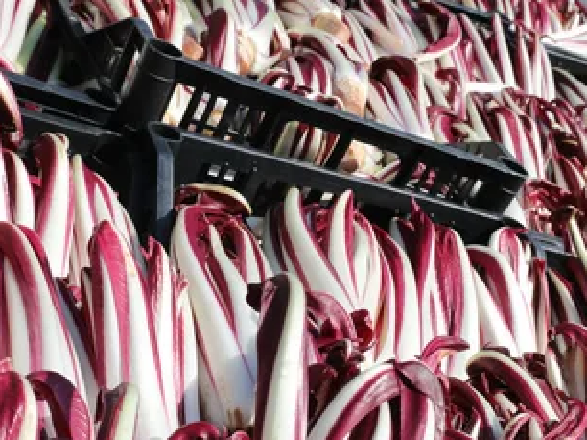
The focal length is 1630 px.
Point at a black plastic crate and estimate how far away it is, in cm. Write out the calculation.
Location: (282, 108)
Opposite edges: (91, 47), (520, 189)
Apparent size = √((520 - 91)² + (189 - 47)²) = 452 px
True size ≈ 34.7 cm
Distance from the camera = focal length · true size / apparent size = 1630 · 34.7 / 452 = 125.1 cm
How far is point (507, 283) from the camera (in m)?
1.200
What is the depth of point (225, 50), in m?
1.364
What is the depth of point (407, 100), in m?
1.496
